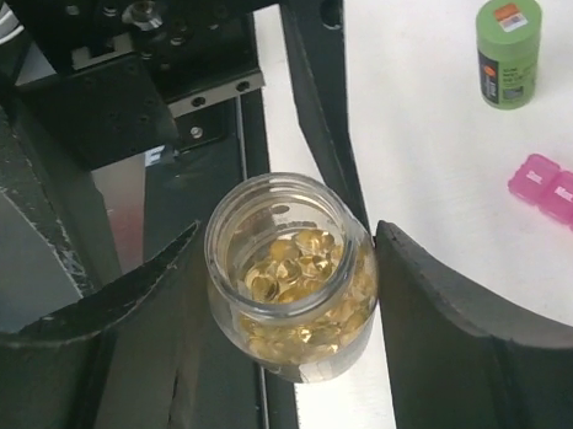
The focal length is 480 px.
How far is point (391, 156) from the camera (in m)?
0.48
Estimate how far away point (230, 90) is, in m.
0.20
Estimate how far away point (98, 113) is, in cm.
17.4
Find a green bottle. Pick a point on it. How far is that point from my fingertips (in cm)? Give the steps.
Where the fingertips would meet: at (295, 235), depth ≈ 14.9 cm
Green bottle: at (510, 19), depth ≈ 37.5 cm
Ahead = object depth - fingertip depth = 37.5 - 14.9 = 22.6 cm
Right of the fingertips ≈ 16.7 cm
Down from the fingertips ≈ -14.3 cm
Total distance = √(ahead² + right² + down²) = √(22.6² + 16.7² + (-14.3)²) = 31.5 cm
